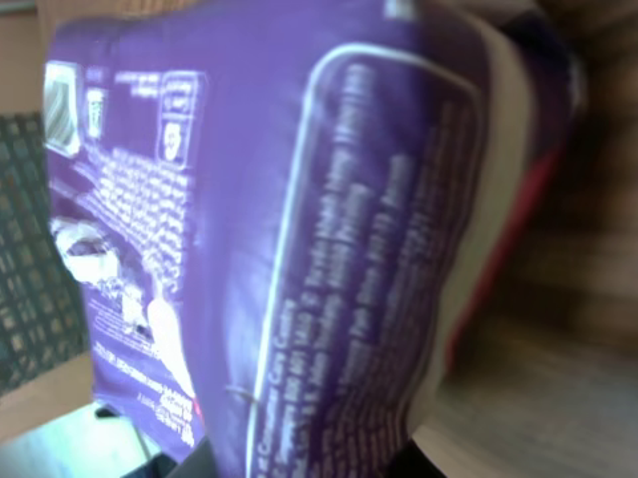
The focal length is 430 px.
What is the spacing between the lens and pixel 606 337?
73mm

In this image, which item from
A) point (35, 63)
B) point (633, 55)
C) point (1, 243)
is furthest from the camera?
point (35, 63)

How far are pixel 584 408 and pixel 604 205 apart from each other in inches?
1.58

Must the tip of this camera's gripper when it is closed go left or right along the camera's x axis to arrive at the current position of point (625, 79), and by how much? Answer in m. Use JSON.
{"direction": "right", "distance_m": 0.045}

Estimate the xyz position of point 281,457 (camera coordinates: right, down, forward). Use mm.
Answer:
(-5, 30, 60)

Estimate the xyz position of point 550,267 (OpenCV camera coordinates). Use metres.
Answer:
(0.042, 0.005, 0.079)

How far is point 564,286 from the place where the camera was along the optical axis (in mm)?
77

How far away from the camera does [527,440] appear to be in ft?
0.319

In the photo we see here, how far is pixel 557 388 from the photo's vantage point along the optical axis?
0.280 feet

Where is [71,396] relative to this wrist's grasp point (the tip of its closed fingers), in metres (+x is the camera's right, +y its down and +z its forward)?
(-0.509, 0.291, 0.776)

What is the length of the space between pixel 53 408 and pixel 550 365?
101.3cm

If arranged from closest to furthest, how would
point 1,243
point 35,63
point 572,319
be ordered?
point 572,319 → point 1,243 → point 35,63

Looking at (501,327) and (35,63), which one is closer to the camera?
(501,327)

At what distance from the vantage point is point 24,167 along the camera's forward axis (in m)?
0.581

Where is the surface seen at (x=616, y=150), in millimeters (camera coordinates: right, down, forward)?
(43, -13, 63)

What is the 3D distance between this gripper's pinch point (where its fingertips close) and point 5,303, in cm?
63.4

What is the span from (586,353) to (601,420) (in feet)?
0.043

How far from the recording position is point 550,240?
77 mm

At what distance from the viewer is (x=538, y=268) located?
3.18 inches

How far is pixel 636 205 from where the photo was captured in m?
0.063

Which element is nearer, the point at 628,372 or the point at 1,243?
the point at 628,372

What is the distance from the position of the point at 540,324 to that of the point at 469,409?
0.038 metres

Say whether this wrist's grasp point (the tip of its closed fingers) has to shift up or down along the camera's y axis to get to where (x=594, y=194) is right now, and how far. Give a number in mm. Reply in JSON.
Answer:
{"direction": "up", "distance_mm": 41}

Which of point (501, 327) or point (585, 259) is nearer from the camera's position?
point (585, 259)

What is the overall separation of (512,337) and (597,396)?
1.8 cm

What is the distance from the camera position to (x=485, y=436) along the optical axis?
109 mm
